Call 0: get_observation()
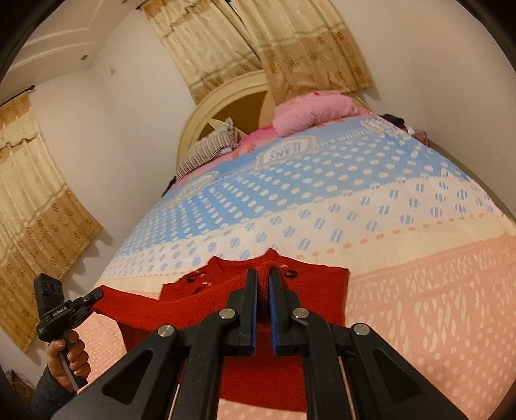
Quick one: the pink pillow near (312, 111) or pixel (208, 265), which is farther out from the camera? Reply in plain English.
From the camera's viewpoint, the farther of pixel (208, 265) and the pink pillow near (312, 111) is the pink pillow near (312, 111).
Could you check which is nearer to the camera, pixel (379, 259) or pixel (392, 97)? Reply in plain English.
For pixel (379, 259) versus pixel (392, 97), closer to the camera is pixel (379, 259).
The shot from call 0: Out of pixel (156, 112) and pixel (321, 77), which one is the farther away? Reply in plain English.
Comparing pixel (156, 112) with pixel (321, 77), the object at greater depth is pixel (156, 112).
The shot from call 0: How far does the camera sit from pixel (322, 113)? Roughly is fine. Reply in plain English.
Pixel (322, 113) appears at a camera distance of 1012 millimeters.
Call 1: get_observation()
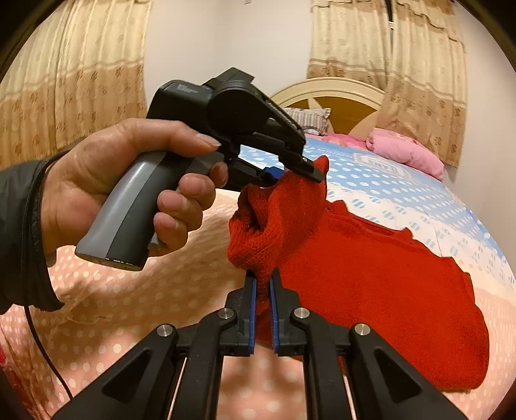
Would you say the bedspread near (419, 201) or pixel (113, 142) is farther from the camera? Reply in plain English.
Of the pair the bedspread near (419, 201) and pixel (113, 142), the one farther out is the bedspread near (419, 201).
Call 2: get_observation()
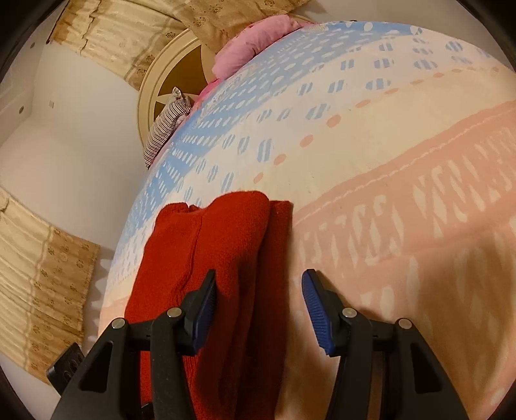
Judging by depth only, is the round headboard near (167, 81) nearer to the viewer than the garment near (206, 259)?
nope
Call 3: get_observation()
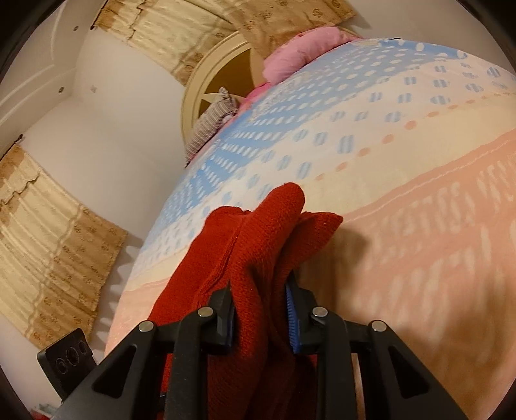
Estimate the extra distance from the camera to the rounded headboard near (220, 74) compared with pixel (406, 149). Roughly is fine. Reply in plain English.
The offset in depth of the rounded headboard near (220, 74) relative to pixel (406, 149) is 1134 millimeters.
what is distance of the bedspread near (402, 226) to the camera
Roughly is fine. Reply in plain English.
The distance between the camera and the bedspread near (402, 226) comes out to 113 millimeters.
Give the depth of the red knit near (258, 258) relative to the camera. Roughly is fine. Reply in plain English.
The red knit near (258, 258) sits 97 millimeters from the camera.
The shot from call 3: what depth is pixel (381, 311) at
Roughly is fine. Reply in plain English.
The scene depth at pixel (381, 311) is 94 millimeters.
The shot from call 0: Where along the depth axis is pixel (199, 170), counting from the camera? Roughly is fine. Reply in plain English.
The camera sees pixel (199, 170) at a depth of 1493 millimeters.
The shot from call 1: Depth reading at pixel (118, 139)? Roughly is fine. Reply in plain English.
The camera sees pixel (118, 139) at a depth of 85 millimeters.
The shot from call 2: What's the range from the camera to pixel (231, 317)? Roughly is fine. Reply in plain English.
Relative to the camera, pixel (231, 317) sits at a depth of 104 millimeters.
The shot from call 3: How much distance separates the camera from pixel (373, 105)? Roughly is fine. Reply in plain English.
The distance from the camera to pixel (373, 105) is 205 millimeters.
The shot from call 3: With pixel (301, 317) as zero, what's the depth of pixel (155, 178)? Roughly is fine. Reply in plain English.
The camera's distance to pixel (155, 178) is greater than its distance to pixel (301, 317) by 2082 millimeters.
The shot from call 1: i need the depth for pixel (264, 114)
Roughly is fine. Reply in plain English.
Pixel (264, 114) sits 125 millimeters from the camera.
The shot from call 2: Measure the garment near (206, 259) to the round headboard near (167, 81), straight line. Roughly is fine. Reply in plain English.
The distance from the garment near (206, 259) to the round headboard near (167, 81) is 1732 millimeters.
